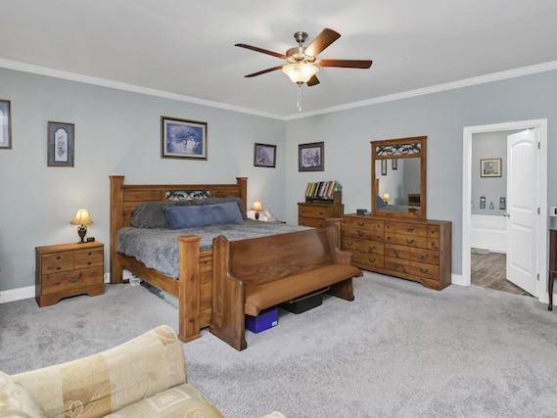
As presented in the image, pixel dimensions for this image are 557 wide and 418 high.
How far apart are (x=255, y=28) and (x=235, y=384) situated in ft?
9.08

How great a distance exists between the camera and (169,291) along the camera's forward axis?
3365 mm

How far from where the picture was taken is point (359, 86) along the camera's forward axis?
458 cm

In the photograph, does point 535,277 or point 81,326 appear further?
point 535,277

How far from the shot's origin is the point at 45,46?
331 centimetres

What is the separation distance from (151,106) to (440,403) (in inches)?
186

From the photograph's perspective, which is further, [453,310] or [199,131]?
[199,131]

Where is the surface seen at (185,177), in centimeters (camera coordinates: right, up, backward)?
(-142, 48, -527)

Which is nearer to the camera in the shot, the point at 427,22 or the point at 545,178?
the point at 427,22

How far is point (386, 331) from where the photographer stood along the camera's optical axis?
10.1 ft

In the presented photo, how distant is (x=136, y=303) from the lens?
12.5 ft

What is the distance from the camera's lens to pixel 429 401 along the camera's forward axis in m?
2.10

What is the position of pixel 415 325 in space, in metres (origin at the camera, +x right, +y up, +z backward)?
(1.29, -1.10, -3.21)

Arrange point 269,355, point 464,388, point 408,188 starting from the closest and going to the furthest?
point 464,388
point 269,355
point 408,188

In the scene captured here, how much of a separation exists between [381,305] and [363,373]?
1.41 m

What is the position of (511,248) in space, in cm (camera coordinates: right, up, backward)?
(317, -53, -462)

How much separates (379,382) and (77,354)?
2.27 meters

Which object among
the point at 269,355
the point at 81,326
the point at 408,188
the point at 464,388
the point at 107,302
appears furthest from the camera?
the point at 408,188

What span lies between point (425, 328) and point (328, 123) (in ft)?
12.6

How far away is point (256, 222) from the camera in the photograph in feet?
16.3

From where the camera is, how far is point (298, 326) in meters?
3.21

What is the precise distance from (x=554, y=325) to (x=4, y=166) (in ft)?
19.1

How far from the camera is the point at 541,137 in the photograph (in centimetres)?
379
